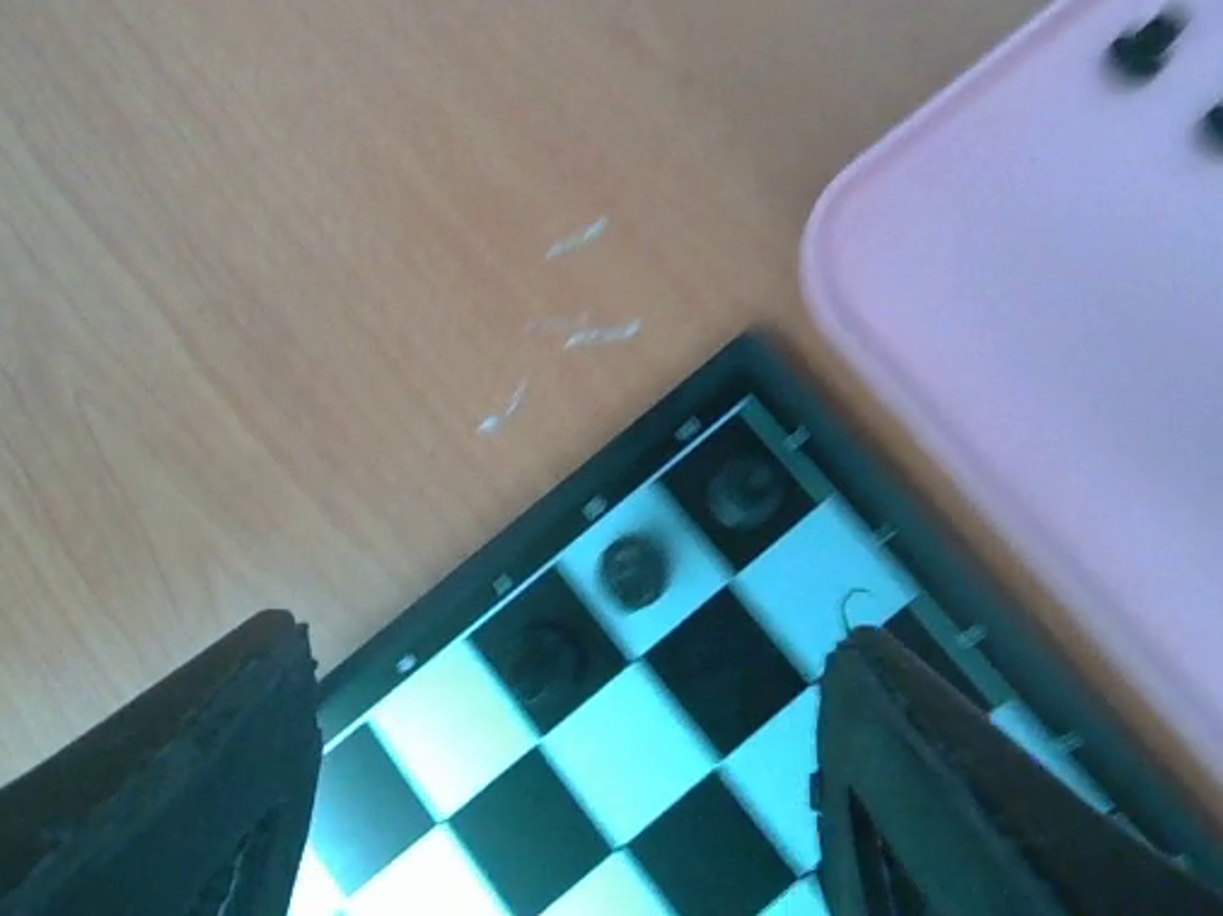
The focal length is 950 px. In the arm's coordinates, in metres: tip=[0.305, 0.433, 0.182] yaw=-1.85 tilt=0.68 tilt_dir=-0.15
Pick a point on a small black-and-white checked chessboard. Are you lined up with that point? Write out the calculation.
Small black-and-white checked chessboard: at (644, 796)
Spot straight below the gripper: (643, 603)
Offset right in the picture ≈ 0.000 m
Offset up in the picture ≈ -0.046 m
Picture right, in the arm's axes = (cos(yaw), sin(yaw)) = (cos(-1.85), sin(-1.85)) = (-0.276, -0.961)
Picture up, in the arm's axes = (-sin(yaw), cos(yaw)) = (0.961, -0.276)
Move = offset right × picture right + offset up × picture up = 0.000 × (-0.276, -0.961) + (-0.046) × (0.961, -0.276) = (-0.044, 0.013) m
Goal = tip + move = (0.305, 0.433) + (-0.044, 0.013) = (0.261, 0.446) m
Length of the move = √((-0.044)² + 0.013²) = 0.046 m
Lined up (within 0.02 m)? 0.046 ≥ 0.02, so no
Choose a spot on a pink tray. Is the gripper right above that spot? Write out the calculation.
Pink tray: at (1088, 300)
Spot straight below the gripper: (643, 603)
Offset right in the picture ≈ 0.123 m
Offset up in the picture ≈ 0.080 m
Picture right, in the arm's axes = (cos(yaw), sin(yaw)) = (cos(-1.85), sin(-1.85)) = (-0.276, -0.961)
Picture up, in the arm's axes = (-sin(yaw), cos(yaw)) = (0.961, -0.276)
Move = offset right × picture right + offset up × picture up = 0.123 × (-0.276, -0.961) + 0.080 × (0.961, -0.276) = (0.043, -0.140) m
Goal = tip + move = (0.305, 0.433) + (0.043, -0.140) = (0.348, 0.293) m
Length of the move = √(0.043² + (-0.140)²) = 0.146 m
Lined up (within 0.02 m)? 0.146 ≥ 0.02, so no
